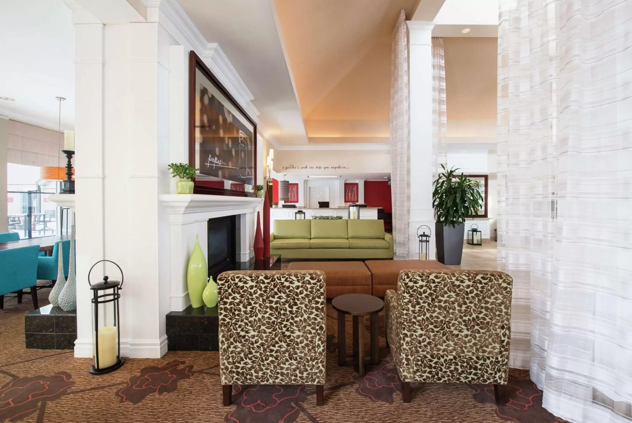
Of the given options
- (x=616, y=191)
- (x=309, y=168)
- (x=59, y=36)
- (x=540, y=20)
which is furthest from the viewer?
(x=309, y=168)

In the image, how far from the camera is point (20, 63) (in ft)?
11.1

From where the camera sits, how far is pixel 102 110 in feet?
7.25

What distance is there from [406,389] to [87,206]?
2580 millimetres

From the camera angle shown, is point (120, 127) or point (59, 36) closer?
point (120, 127)

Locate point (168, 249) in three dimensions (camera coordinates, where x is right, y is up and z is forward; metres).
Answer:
(-1.20, -0.31, 2.36)

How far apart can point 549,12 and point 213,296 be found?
122 inches

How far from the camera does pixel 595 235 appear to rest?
147 cm

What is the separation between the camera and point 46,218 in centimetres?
624

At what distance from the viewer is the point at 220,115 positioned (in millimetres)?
3092

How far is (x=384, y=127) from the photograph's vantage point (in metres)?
8.20

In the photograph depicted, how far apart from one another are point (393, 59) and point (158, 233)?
16.1ft

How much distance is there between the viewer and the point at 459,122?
8312 millimetres

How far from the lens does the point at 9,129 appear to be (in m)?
5.16

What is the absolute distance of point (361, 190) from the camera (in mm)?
11023

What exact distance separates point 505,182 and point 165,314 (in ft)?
9.27

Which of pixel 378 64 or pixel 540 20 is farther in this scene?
pixel 378 64

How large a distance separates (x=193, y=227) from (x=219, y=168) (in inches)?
31.3

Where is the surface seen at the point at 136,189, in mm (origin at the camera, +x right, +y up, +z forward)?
(-1361, 170, 2203)

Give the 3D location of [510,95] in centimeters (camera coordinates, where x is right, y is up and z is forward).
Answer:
(139, 83, 208)

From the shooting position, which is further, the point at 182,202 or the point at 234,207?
the point at 234,207

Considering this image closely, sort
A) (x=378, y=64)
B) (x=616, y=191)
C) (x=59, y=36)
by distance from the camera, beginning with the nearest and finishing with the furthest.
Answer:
(x=616, y=191)
(x=59, y=36)
(x=378, y=64)

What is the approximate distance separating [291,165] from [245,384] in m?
7.04
